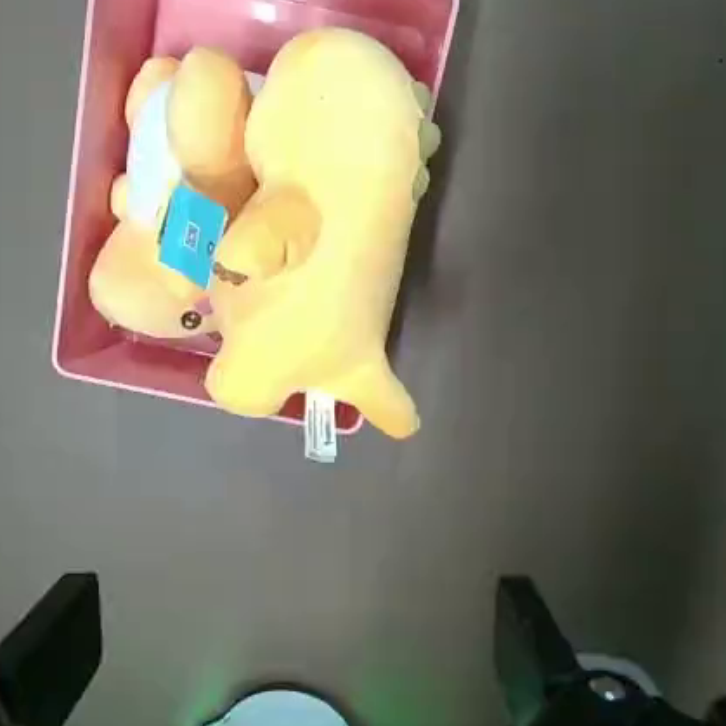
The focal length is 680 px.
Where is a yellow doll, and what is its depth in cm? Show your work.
Position in the image: (340, 132)
Opposite edges: (313, 389), (339, 28)
Apparent span = sqrt((339 - 313)^2 + (389 - 28)^2) = 362 px
True span ≈ 22.5 cm
Distance = focal length * true span / apparent span = 680 * 22.5 / 362 = 42.3 cm
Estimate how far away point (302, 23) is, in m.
0.537
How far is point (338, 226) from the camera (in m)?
0.400
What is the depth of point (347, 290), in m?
0.410
